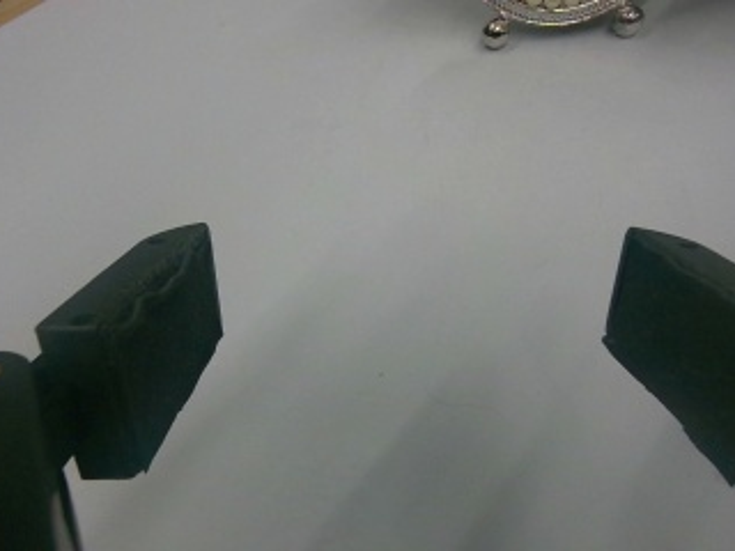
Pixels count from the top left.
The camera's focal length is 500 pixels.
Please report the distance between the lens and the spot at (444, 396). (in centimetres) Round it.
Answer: About 14 cm.
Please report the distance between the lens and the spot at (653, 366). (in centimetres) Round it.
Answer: About 9 cm.
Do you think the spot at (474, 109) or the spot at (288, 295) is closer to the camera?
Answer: The spot at (288, 295).
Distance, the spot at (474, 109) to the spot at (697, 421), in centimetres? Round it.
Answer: About 16 cm.
